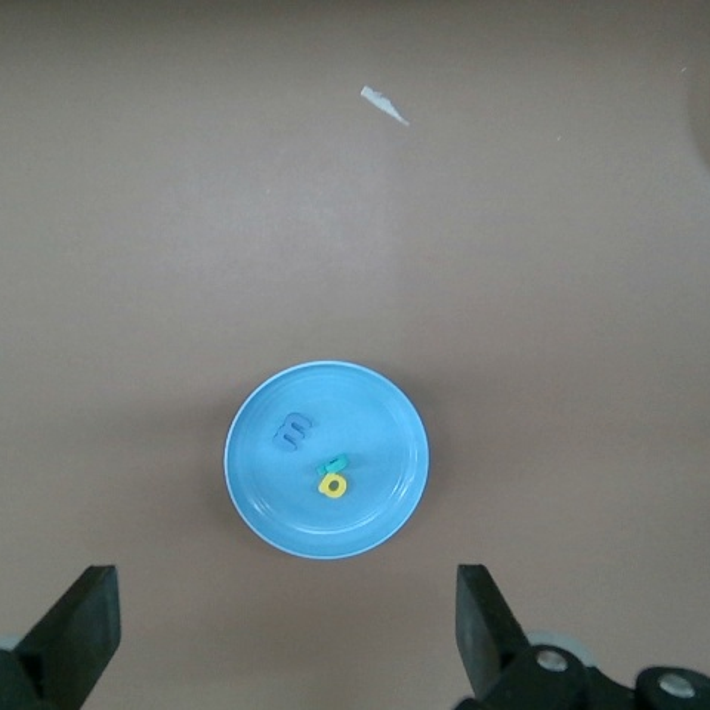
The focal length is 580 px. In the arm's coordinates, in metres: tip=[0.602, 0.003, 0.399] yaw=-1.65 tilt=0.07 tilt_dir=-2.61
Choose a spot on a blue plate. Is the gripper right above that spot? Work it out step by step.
Blue plate: at (318, 413)
Going straight down, the gripper lands at: (298, 368)
Offset right in the picture ≈ 0.019 m
Offset up in the picture ≈ -0.049 m
Picture right, in the arm's axes = (cos(yaw), sin(yaw)) = (cos(-1.65), sin(-1.65)) = (-0.079, -0.997)
Picture up, in the arm's axes = (-sin(yaw), cos(yaw)) = (0.997, -0.079)
Move = offset right · picture right + offset up · picture up = 0.019 · (-0.079, -0.997) + (-0.049) · (0.997, -0.079) = (-0.050, -0.015) m
New position = tip + move = (0.602, 0.003) + (-0.050, -0.015) = (0.552, -0.012) m
Distance to move = √((-0.050)² + (-0.015)²) = 0.052 m
Lined up (within 0.02 m)? 0.052 ≥ 0.02, so no
